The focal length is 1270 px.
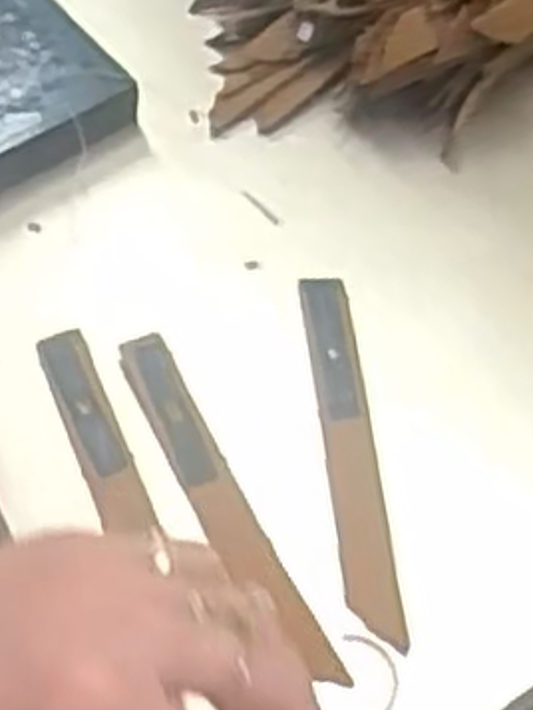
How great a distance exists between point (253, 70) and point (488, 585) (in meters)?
0.221

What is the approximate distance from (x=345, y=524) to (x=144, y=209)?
0.141m

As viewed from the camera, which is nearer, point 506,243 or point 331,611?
point 331,611

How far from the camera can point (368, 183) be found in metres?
0.474

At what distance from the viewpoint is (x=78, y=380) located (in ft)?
1.384

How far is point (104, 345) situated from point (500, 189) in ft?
0.517

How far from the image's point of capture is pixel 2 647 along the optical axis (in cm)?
26.2

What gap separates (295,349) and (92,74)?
0.134 m

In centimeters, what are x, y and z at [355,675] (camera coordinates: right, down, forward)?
(2.5, 9.0, 37.3)

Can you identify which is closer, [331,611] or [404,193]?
[331,611]

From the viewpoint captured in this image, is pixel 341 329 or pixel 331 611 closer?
pixel 331 611

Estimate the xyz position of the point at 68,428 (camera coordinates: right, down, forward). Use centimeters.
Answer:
(-6.5, 2.4, 41.3)

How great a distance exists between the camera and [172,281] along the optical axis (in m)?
0.442

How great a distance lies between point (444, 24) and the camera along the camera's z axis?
0.454 metres

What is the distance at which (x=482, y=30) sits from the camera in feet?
1.483

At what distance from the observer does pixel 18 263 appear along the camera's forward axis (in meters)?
0.451

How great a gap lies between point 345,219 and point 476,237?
0.155 ft

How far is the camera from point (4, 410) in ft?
1.370

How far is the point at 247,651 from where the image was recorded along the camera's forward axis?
0.275 metres

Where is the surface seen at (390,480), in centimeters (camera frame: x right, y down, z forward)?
(3.9, 3.9, 40.9)

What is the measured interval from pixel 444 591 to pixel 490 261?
0.125 meters
